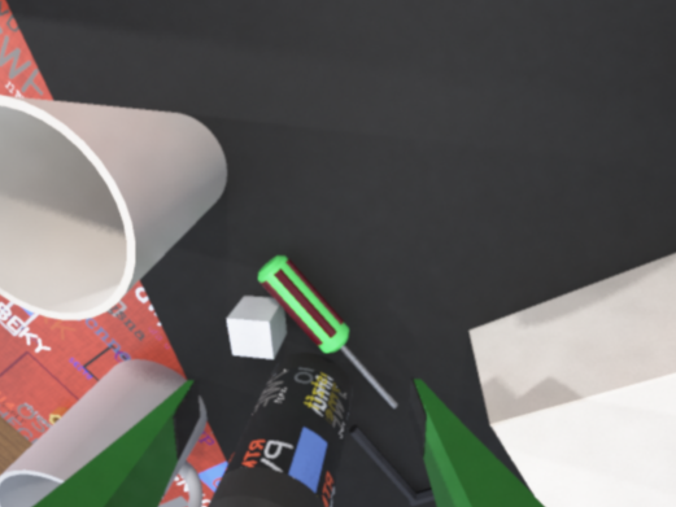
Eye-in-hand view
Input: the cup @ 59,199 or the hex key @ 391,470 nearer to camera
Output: the cup
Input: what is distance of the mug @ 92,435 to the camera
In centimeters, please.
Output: 23.6 centimeters
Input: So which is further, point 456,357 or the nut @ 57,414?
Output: the nut @ 57,414
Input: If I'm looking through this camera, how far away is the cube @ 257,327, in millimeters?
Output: 227 millimeters
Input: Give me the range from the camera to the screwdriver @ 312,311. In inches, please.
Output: 8.7 inches
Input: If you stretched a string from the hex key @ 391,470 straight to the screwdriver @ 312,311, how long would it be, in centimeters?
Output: 15.1 centimeters
